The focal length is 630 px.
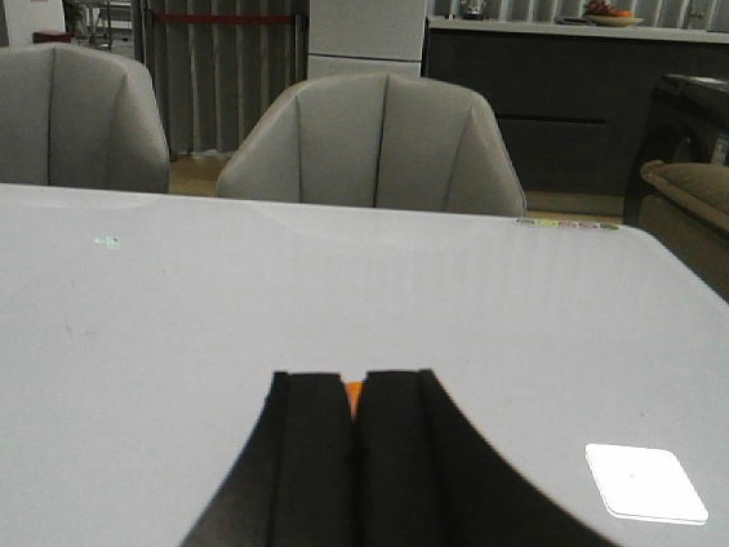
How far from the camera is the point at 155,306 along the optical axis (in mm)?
589

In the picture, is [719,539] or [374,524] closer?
[374,524]

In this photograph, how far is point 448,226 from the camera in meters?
0.84

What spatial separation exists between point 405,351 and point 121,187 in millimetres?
757

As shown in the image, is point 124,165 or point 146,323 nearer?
point 146,323

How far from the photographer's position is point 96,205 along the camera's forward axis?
0.83 metres

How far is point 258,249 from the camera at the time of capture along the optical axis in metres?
0.73

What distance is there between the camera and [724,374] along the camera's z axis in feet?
1.82

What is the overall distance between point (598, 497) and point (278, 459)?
371mm

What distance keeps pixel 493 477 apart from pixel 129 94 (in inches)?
46.04

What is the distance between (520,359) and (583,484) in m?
0.15

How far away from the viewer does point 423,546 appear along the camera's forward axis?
0.08m

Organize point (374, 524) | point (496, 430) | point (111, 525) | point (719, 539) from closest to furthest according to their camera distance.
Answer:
point (374, 524), point (111, 525), point (719, 539), point (496, 430)

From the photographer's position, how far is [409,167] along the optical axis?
1.04 metres

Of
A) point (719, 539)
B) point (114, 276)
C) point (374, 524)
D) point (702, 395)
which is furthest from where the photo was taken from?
point (114, 276)

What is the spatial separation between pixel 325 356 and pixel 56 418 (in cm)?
20.5

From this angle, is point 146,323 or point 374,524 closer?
point 374,524

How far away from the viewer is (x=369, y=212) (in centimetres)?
88.2

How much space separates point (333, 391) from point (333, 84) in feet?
3.29

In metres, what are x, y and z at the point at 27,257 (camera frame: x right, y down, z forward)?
(-0.357, -0.017, 0.668)

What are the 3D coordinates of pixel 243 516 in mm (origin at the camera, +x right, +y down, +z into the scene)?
(-15, 29, 78)

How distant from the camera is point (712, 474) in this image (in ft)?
1.43

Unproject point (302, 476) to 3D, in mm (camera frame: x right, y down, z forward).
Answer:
(-8, 27, 85)
